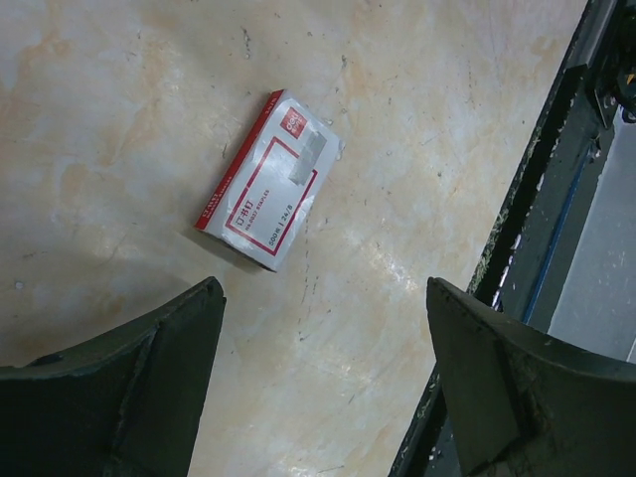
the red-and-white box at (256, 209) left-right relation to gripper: left
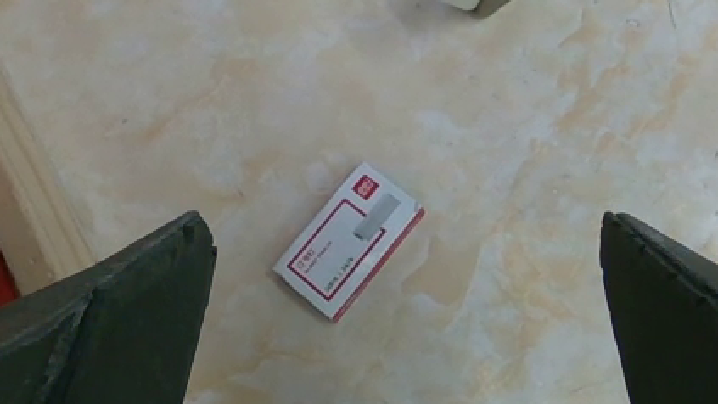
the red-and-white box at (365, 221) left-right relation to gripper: left
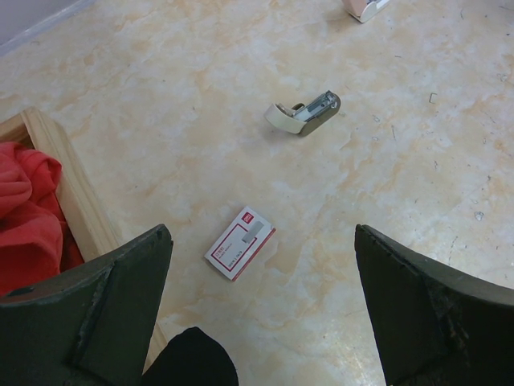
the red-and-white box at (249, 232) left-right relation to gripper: left
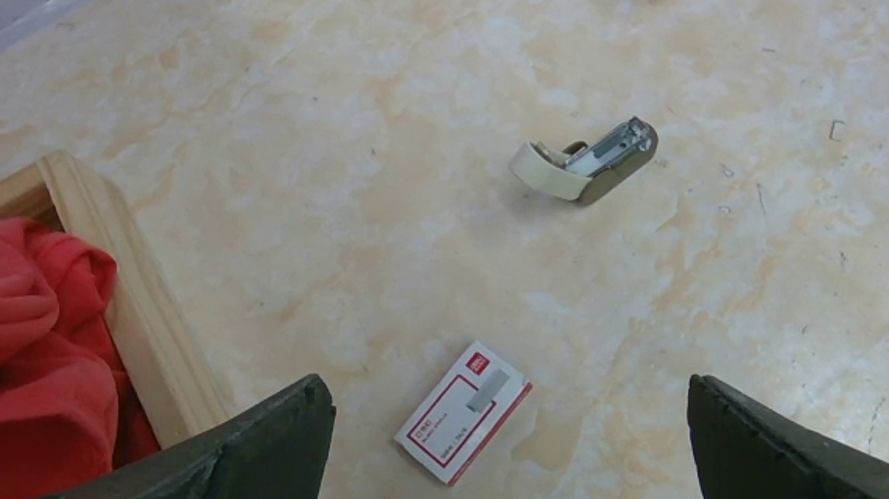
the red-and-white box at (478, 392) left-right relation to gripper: left
